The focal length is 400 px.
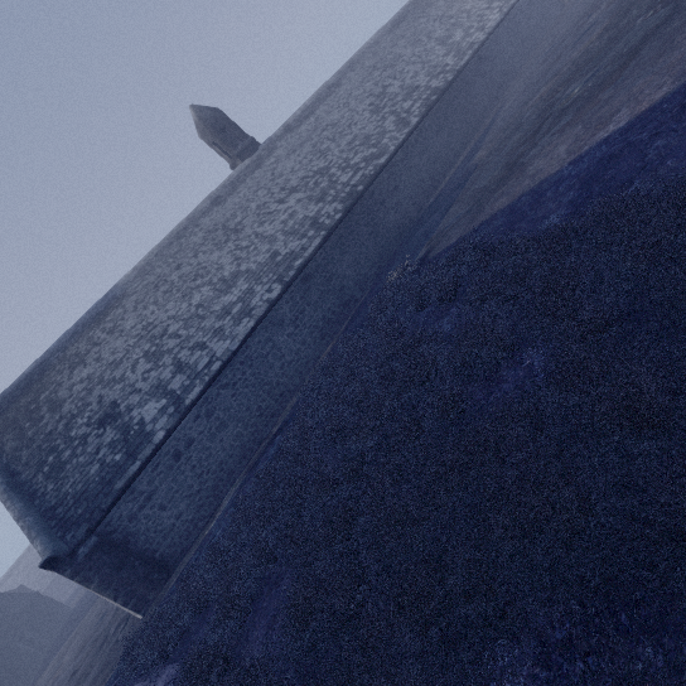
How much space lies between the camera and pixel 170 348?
53.2ft

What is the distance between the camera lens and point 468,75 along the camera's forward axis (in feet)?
78.3

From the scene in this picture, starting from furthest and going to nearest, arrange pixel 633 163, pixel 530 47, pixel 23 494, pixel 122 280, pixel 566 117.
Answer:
pixel 530 47 → pixel 122 280 → pixel 23 494 → pixel 566 117 → pixel 633 163

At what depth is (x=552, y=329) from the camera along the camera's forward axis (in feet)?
14.1

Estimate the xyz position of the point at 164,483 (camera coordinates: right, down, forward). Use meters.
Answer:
(-5.91, 4.71, 13.48)

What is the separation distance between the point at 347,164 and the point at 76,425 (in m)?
16.6

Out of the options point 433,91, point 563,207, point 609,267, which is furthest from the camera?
point 433,91

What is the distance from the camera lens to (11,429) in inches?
632

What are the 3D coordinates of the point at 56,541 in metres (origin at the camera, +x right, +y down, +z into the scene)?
(-8.61, 6.02, 12.26)

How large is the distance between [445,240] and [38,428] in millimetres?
16284

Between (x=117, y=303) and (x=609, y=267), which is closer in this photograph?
(x=609, y=267)

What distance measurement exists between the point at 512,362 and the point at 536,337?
740 mm

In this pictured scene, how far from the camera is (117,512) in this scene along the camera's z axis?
12818 mm

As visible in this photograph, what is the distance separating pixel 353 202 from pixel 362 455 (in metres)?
15.0

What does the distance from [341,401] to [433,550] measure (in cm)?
539

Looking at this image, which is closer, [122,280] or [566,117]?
[566,117]

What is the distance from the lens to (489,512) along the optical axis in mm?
2907

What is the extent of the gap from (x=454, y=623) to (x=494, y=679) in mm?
383

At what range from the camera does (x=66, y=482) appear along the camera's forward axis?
44.9 ft

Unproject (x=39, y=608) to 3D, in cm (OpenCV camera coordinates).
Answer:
(-2403, 2117, 3209)

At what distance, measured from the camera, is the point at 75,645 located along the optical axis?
19827 millimetres

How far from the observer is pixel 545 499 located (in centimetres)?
283

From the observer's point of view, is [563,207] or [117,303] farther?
[117,303]
